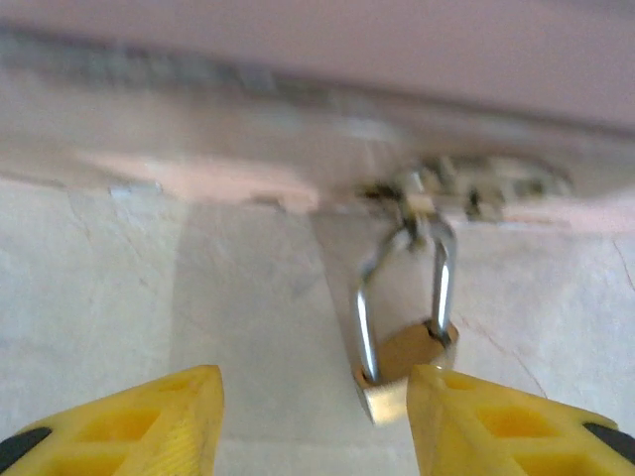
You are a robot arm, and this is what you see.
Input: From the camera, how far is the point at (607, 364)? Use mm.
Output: 138 mm
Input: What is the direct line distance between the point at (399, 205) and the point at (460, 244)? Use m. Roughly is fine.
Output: 0.04 m
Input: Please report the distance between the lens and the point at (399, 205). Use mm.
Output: 107 mm
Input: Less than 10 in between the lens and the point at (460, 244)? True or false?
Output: true
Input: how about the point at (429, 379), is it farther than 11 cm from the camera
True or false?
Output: false
